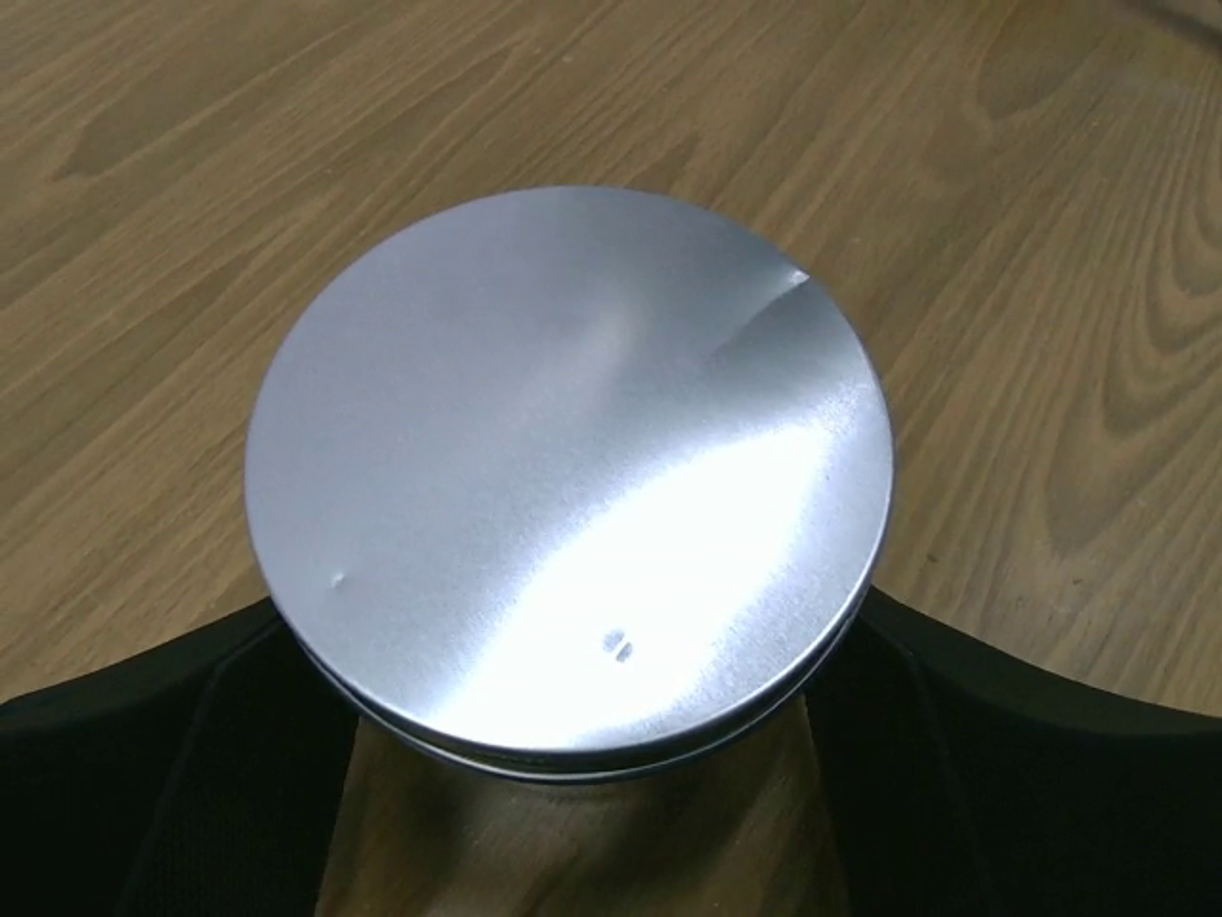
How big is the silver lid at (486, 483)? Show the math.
Actual size ≈ 8.0 cm
Endpoints: (247, 483), (890, 483)
Size in pixels = 890 − 247 = 643 px
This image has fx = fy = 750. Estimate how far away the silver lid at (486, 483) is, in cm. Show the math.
Distance = focal length × actual size / size in pixels = 750 × 8.0 / 643 = 9.3 cm
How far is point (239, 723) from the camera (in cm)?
8.6
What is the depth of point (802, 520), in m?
0.090
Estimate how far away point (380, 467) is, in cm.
9.3
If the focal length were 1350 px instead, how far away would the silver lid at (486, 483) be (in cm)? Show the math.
Distance = focal length × actual size / size in pixels = 1350 × 8.0 / 643 = 16.8 cm
